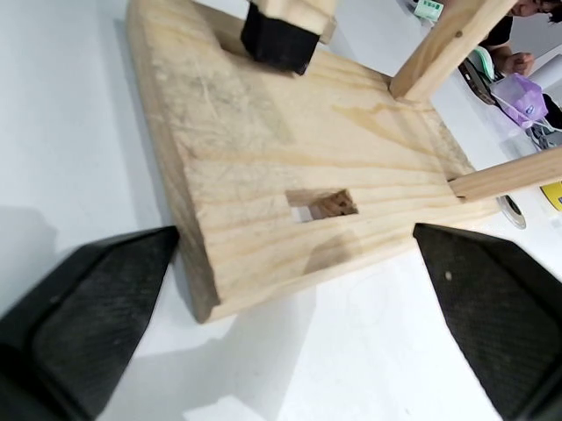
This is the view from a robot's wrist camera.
the surface at [307, 240] z distance from camera = 0.09 m
the surface at [187, 22] z distance from camera = 0.11 m
the surface at [184, 264] z distance from camera = 0.09 m
the surface at [432, 272] z distance from camera = 0.09 m
the surface at [330, 373] z distance from camera = 0.11 m
the surface at [277, 122] z distance from camera = 0.11 m
